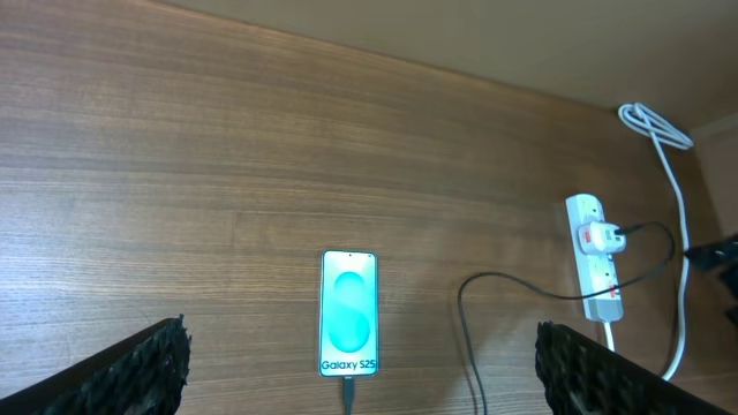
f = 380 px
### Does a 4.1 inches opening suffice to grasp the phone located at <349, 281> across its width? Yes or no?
Yes

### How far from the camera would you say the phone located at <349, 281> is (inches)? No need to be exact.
18

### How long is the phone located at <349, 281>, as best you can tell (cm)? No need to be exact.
14

